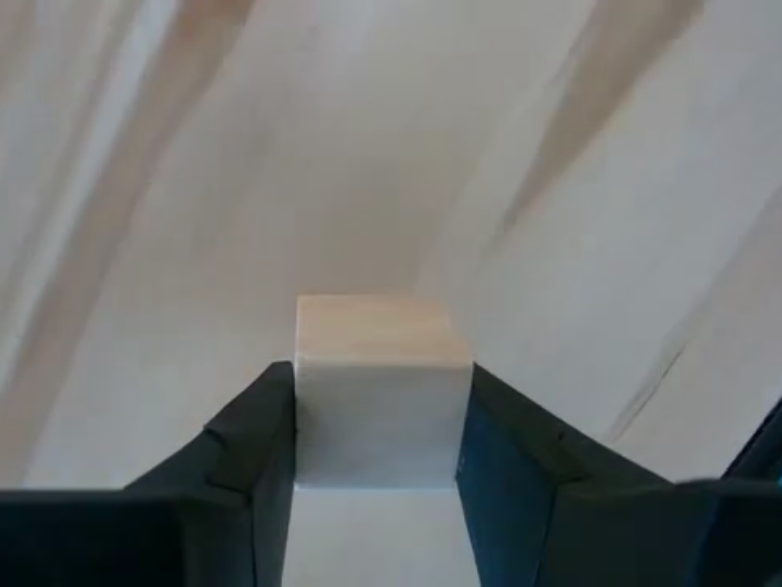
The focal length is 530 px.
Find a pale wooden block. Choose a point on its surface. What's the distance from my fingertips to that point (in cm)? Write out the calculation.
Where the fingertips would meet: at (373, 390), depth ≈ 11.0 cm
Pale wooden block: at (383, 361), depth ≈ 9.1 cm
Forward = object depth − fingertip depth = 9.1 − 11.0 = -1.9 cm
Right of the fingertips ≈ 0.0 cm
Down from the fingertips ≈ -0.8 cm
Straight-line distance = √(forward² + right² + down²) = √((-1.9)² + 0.0² + (-0.8)²) = 2.1 cm
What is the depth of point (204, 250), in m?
0.14
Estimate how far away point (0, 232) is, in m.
0.14
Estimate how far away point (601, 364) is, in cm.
16.7
